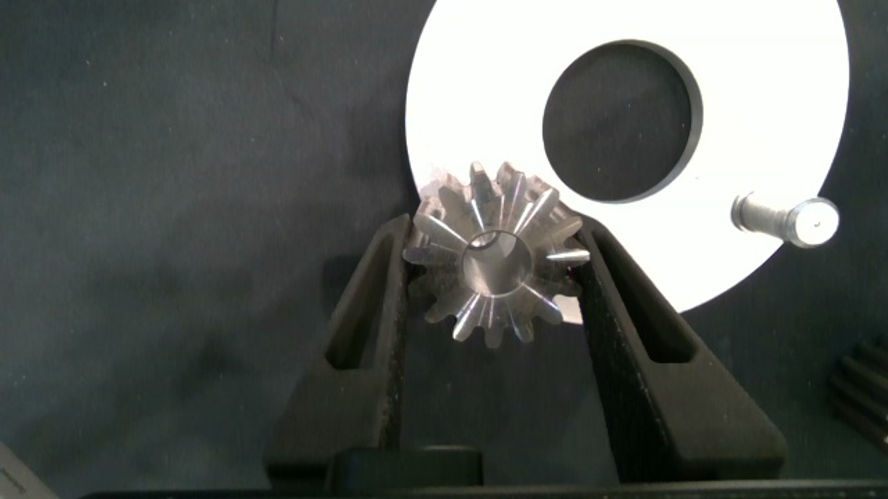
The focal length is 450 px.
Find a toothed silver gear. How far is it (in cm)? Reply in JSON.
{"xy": [497, 251], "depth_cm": 10.2}
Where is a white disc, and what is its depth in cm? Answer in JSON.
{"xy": [756, 53], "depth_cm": 13.5}
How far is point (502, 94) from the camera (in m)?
0.140
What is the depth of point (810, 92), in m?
0.137
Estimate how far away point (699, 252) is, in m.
0.151
